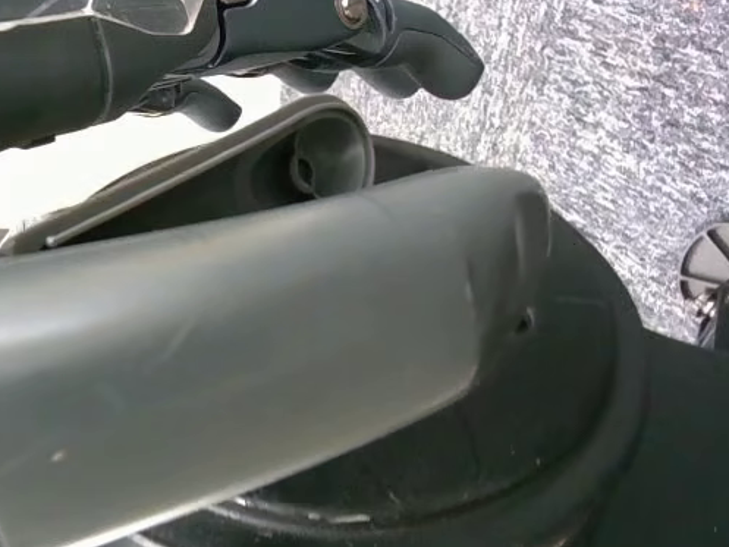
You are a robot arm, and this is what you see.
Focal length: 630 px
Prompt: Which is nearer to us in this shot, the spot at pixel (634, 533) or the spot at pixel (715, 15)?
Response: the spot at pixel (634, 533)

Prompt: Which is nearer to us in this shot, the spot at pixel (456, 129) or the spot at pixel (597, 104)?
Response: the spot at pixel (597, 104)

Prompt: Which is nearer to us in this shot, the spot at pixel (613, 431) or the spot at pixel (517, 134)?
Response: the spot at pixel (613, 431)

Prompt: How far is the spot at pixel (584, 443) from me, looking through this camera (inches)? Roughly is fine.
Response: approx. 3 inches

